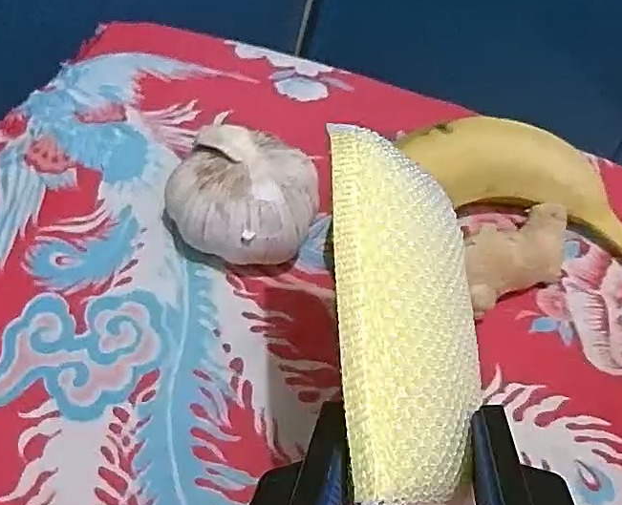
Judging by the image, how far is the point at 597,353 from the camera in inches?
8.41

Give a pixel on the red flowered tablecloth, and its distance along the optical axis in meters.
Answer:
(69, 456), 0.154 meters

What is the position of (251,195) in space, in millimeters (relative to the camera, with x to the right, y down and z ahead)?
(-20, -19, 192)

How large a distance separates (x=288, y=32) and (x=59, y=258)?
0.300 metres

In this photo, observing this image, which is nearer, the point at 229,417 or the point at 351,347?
the point at 351,347

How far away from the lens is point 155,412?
0.555 ft

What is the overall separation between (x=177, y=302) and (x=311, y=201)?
0.058 meters

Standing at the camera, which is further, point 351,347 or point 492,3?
point 492,3

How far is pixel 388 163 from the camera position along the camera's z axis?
0.427 feet

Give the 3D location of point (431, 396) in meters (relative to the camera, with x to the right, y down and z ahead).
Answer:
(0.023, 0.028, 0.111)

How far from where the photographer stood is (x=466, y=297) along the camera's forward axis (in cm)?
13.3

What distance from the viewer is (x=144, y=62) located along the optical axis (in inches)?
11.37

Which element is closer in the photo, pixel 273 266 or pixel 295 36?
pixel 273 266

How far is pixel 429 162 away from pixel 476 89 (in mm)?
363

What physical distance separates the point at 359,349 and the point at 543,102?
1.846 ft

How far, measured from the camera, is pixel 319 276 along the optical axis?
0.215m

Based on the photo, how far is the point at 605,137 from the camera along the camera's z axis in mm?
671

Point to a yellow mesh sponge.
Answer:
(403,323)

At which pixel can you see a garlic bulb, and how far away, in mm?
(241, 208), 192 mm

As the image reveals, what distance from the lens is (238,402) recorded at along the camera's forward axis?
6.94 inches
